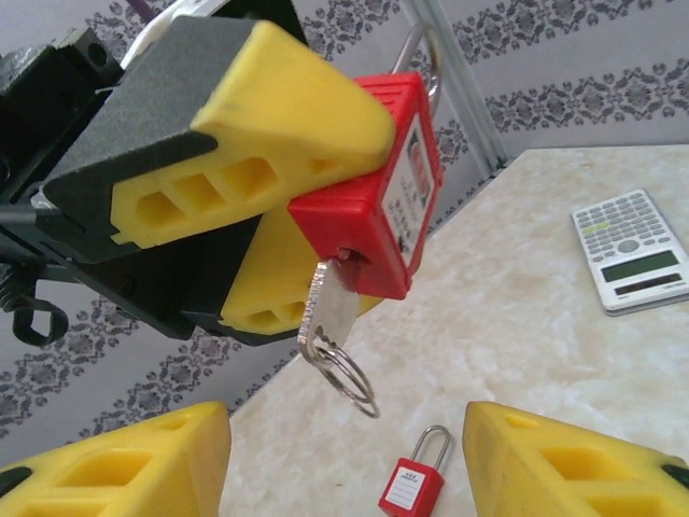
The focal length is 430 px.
Operator: Of the spot at (160, 100) and the calculator seen at (633, 252), which is a longer way from the camera?
Robot: calculator seen at (633, 252)
Operator: How far off is the spot at (157, 277) from whoever took this picture, in centimeters? Leave out the unit.
Robot: 13.2
Operator: How far is the small silvery key seen at (332, 305) from where the picture was taken, in centimeters? Leave out the unit.
Robot: 9.7
Operator: Quick one: depth of the spot at (149, 335), in centimeters? Leave out the unit.
Robot: 61.8
Operator: How distant is the small silvery key seen at (332, 305) from the spot at (157, 277), in centimeters? Leave out the unit.
Robot: 6.6
Operator: What depth does the camera see the spot at (1, 195) at, in centimeters? Leave out the unit.
Robot: 9.6
Operator: What's the range from the camera to the spot at (306, 404), in centimeters? Leave out the unit.
Robot: 53.9
